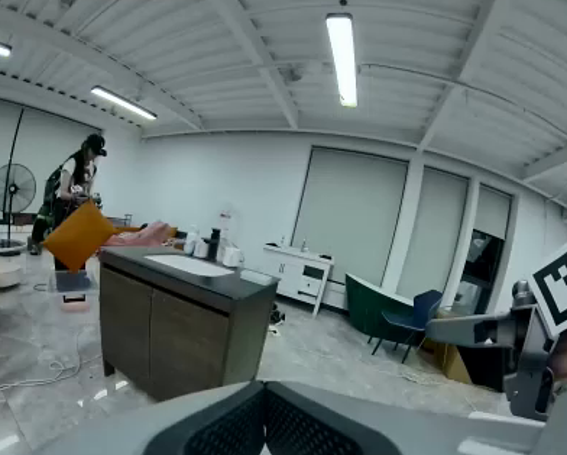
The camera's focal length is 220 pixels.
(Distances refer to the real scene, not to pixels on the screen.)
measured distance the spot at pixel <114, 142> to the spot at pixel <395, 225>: 5.84 metres.
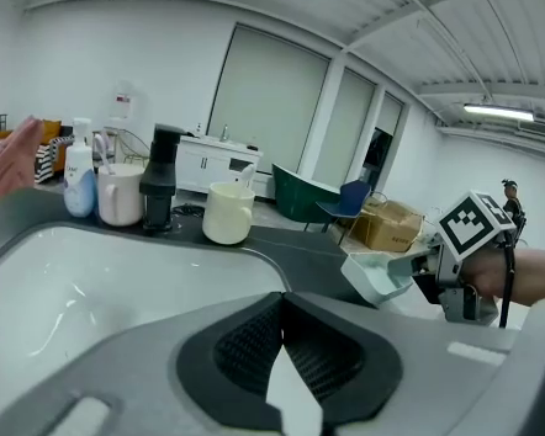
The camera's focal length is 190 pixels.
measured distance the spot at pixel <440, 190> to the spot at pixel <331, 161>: 3.18 metres.
